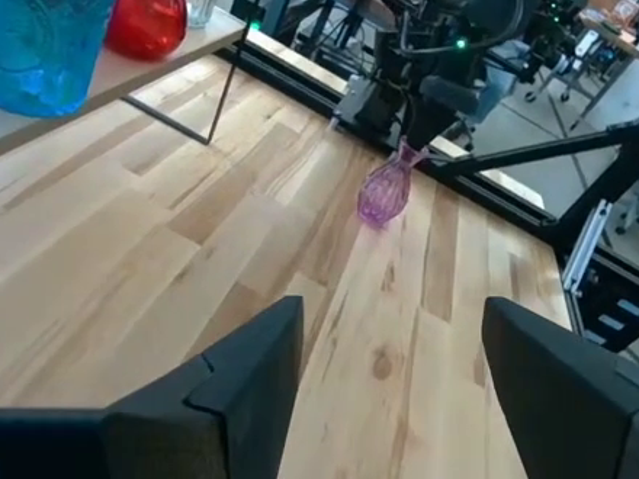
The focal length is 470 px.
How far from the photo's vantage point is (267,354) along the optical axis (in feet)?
0.253

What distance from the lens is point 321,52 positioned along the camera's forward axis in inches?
109.52

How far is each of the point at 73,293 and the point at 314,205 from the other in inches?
11.07

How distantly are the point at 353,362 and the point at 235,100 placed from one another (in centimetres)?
42.0

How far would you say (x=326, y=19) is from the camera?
2.729m

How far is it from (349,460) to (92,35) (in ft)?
1.046

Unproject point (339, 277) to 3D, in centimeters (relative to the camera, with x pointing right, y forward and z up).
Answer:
(2.1, 49.0, -4.0)

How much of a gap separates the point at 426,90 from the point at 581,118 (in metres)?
5.546

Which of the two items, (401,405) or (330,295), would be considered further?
(330,295)

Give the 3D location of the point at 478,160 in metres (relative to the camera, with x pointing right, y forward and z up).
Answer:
(0.250, 0.720, 0.124)

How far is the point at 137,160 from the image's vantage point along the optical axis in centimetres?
49.5

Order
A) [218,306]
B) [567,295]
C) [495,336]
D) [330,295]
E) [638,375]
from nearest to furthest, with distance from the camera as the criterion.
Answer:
1. [638,375]
2. [495,336]
3. [218,306]
4. [330,295]
5. [567,295]

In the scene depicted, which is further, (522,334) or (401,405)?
(401,405)

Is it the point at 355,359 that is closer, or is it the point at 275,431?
the point at 275,431

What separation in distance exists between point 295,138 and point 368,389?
0.379m

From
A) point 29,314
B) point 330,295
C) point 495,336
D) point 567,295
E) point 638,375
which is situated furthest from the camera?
point 567,295

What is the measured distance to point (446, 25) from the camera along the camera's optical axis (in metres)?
0.483

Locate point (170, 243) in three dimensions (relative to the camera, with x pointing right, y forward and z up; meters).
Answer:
(-0.132, 0.434, -0.003)

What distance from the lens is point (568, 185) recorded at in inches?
134.76

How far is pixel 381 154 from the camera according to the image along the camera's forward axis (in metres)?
0.737

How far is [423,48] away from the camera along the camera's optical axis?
501mm

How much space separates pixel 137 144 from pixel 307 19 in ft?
8.571

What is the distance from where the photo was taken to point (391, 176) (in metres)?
0.550
